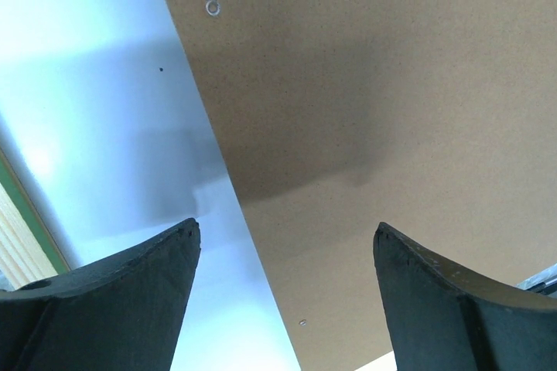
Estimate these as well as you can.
Q: How far must I push the gripper forward so the fingertips line up with the brown backing board located at [422, 115]?
a. 5.1 cm b. 8.3 cm c. 13.6 cm
A: a
Q: Camera-to-wooden strip located at [10, 232] range?
a. 17.9 cm b. 11.7 cm
A: b
Q: lateral delta fingertips to the brown backing board located at [422, 115]
a. right by 6.6 cm b. left by 6.6 cm
A: a
Q: The wooden strip located at [10, 232] right of the gripper?
a. No b. Yes
A: a
